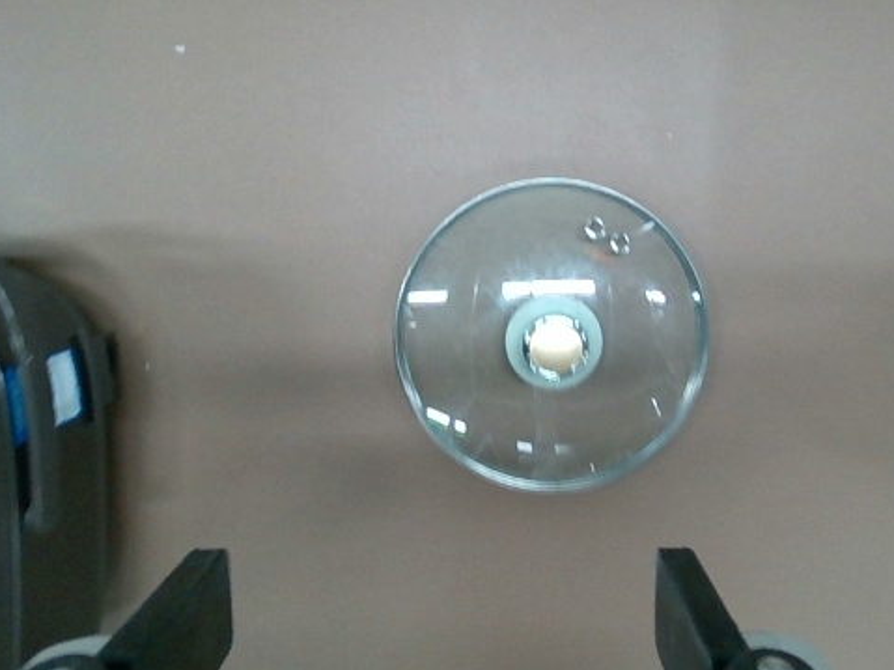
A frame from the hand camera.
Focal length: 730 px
Input: offset fingertips→the lid @ <553, 329>, gripper frame, all three axes
Use a full sentence.
Output: In gripper coordinates, the offset from the fingertips to the lid @ <553, 329> is 54 millimetres to the right, 5 millimetres up and 349 millimetres forward.
